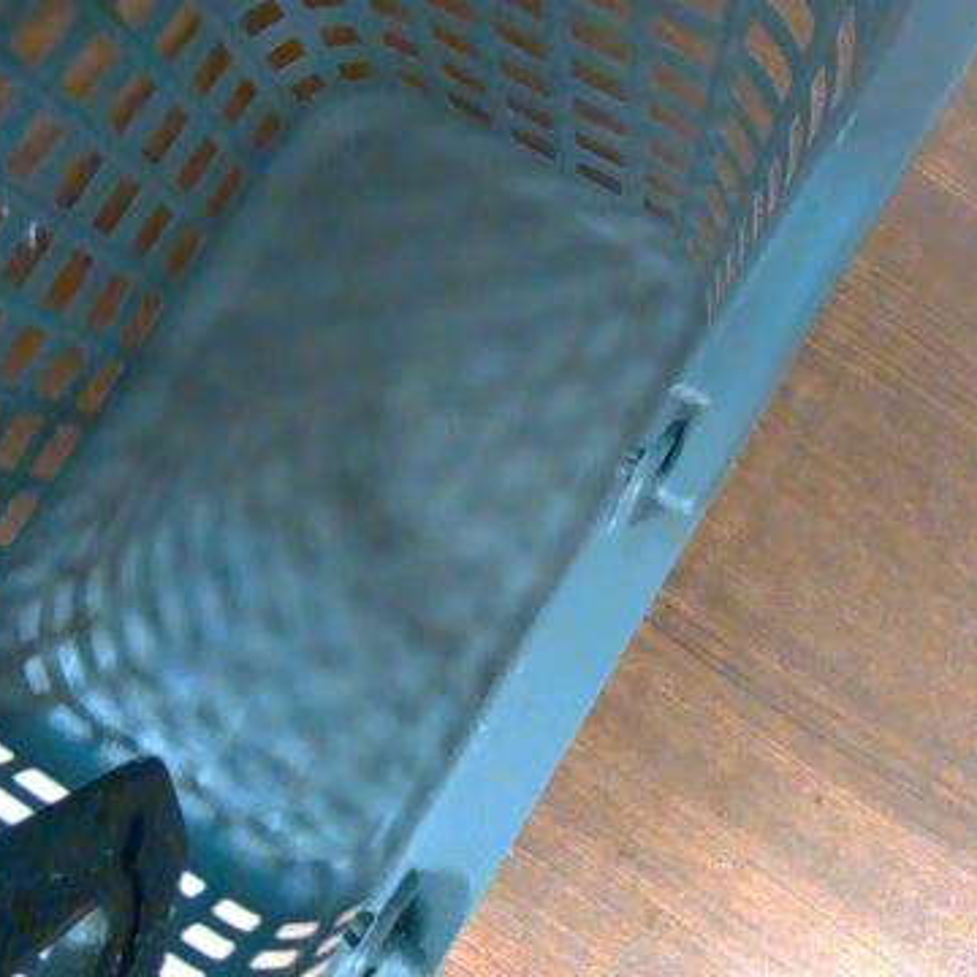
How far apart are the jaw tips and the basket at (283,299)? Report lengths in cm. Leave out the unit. 39.0
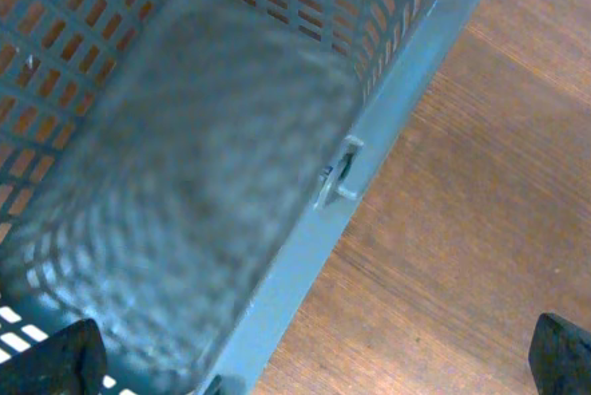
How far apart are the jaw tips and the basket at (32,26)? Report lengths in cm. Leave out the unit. 36.6
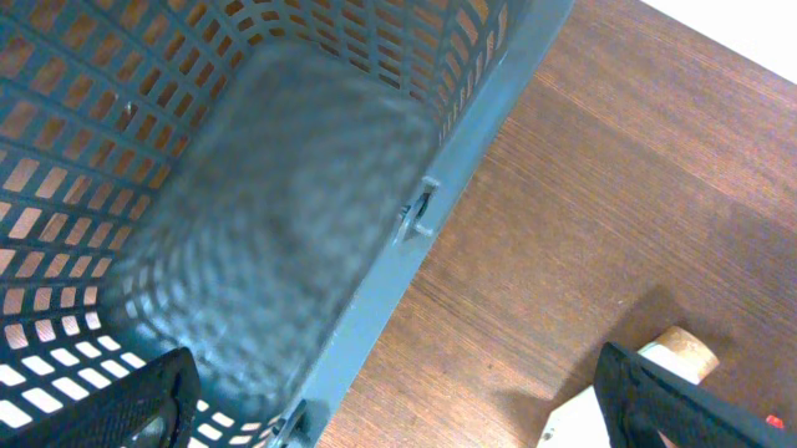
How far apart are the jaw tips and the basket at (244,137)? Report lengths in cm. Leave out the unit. 38.9
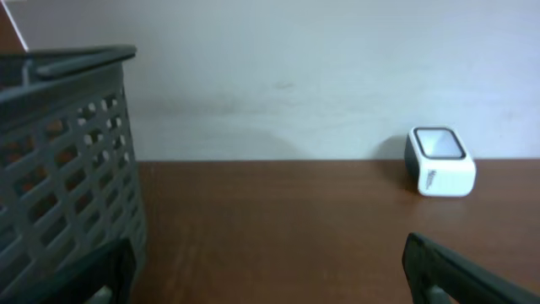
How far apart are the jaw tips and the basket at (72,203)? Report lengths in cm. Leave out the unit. 20.2
